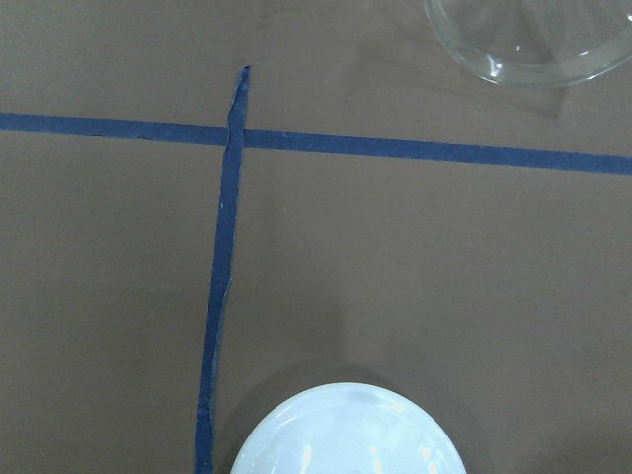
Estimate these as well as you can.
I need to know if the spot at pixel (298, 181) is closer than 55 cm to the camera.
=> yes
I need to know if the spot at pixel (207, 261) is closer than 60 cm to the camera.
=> yes
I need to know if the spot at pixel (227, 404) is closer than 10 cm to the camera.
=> no
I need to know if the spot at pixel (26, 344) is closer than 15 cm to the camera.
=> no
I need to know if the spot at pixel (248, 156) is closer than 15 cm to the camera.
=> no
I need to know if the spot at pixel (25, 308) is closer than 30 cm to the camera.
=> yes
